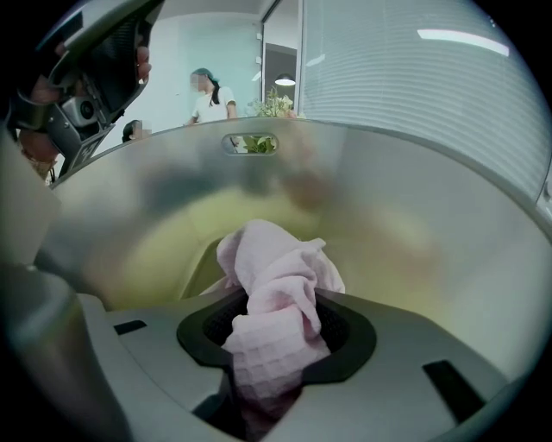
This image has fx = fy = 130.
Input: Point to the basket wall.
Output: x=397, y=217
